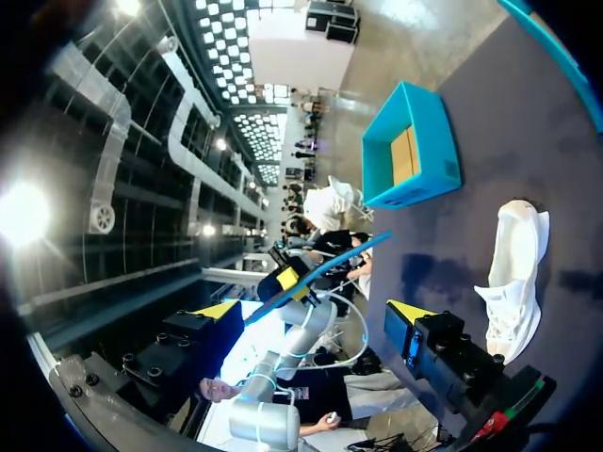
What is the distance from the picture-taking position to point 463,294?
36.1cm

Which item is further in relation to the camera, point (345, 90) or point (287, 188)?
point (287, 188)

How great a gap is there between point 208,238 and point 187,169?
2.82m

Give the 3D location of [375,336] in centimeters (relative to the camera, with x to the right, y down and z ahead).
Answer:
(28.4, 49.5, 81.1)

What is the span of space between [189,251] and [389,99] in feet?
23.24

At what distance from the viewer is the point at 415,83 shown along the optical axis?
1.52 m

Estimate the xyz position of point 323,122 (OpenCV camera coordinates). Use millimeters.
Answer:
(320, -4025, 6567)

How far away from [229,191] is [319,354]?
6.76m

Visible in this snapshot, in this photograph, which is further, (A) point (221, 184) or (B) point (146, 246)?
(A) point (221, 184)

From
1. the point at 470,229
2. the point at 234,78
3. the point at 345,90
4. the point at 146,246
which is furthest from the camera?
the point at 234,78

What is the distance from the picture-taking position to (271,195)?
779.8 centimetres

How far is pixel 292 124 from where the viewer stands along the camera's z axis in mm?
6901

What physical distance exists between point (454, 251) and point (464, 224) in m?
0.08

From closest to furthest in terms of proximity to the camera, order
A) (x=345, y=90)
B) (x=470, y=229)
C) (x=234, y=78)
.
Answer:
(x=470, y=229) → (x=345, y=90) → (x=234, y=78)

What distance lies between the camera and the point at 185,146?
4738 millimetres

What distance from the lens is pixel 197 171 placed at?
5.53m

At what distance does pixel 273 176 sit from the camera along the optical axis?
7982mm

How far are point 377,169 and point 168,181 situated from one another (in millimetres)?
5807

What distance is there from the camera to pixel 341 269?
1766 millimetres

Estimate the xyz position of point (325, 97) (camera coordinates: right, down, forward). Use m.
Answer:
(0.353, -4.507, 5.567)

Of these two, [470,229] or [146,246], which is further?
[146,246]

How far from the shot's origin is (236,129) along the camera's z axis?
7.00 m

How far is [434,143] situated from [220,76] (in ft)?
24.19
